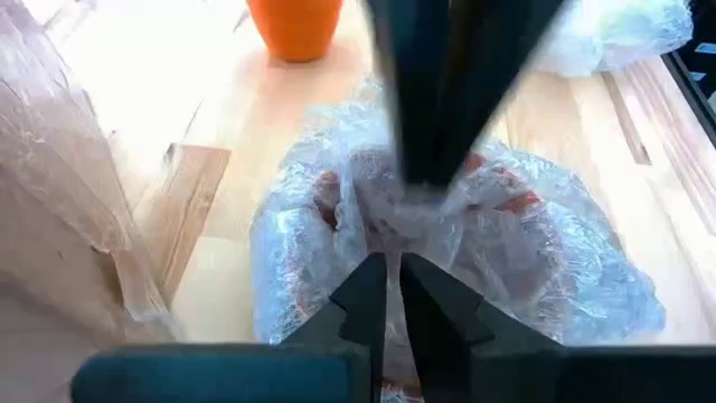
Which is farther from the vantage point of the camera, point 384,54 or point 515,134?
point 515,134

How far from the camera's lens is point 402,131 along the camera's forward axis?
0.098 meters

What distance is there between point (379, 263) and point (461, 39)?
0.060 meters

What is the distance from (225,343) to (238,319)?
0.049 ft

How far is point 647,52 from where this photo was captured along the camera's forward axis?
33.2cm

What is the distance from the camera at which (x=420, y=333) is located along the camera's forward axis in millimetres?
84

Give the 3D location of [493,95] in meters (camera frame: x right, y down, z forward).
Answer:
(0.034, -0.028, 0.092)

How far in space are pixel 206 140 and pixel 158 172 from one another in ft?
0.132

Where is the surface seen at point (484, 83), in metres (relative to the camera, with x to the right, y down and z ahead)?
(0.031, -0.030, 0.090)

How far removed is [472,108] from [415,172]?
24 mm

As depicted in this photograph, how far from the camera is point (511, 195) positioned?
123 mm

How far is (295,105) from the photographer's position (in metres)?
0.291

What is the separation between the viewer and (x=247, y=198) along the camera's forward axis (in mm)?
241

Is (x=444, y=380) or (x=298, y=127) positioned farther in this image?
(x=298, y=127)

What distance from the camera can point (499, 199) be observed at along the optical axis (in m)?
0.124

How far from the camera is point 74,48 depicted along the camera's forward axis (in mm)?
310

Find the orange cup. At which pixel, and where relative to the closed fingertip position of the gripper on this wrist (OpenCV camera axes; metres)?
(298, 27), offset (-0.061, -0.161, 0.179)

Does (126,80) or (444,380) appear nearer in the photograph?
(444,380)
